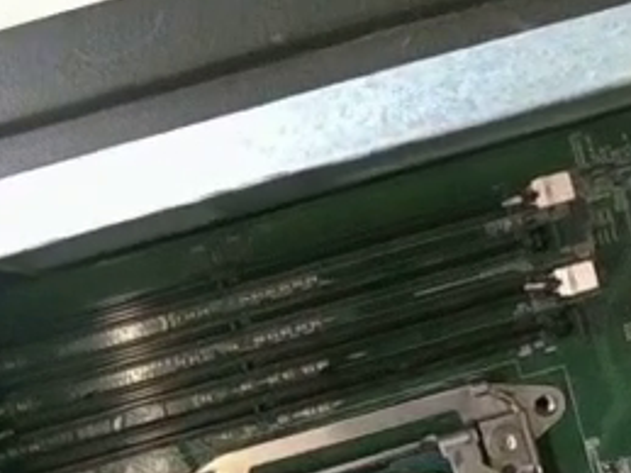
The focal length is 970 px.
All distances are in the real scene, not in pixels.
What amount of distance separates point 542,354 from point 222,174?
16.3cm

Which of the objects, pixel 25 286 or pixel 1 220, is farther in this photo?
pixel 25 286

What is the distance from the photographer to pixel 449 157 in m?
0.234

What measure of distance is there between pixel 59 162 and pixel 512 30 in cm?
4.2

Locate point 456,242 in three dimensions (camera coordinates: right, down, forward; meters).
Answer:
(0.035, 0.002, 0.233)

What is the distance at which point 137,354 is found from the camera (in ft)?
0.785

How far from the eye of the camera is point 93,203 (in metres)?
0.088

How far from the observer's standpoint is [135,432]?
0.239 meters

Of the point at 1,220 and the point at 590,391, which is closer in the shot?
the point at 1,220

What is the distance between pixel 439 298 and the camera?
23.2cm

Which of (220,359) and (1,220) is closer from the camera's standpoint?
(1,220)

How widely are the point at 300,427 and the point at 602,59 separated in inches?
6.54

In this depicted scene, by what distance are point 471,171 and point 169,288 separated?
7.9cm

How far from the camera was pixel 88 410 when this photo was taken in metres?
0.240

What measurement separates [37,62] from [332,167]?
2.7cm

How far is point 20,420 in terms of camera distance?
239 millimetres

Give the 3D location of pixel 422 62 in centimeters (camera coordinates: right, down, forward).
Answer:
(1.0, -1.5, 8.6)

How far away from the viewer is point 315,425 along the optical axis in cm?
23.6

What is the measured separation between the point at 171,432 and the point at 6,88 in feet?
0.539

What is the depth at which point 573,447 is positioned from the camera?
23.3 centimetres

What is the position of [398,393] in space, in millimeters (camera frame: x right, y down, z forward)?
(21, 39, 235)
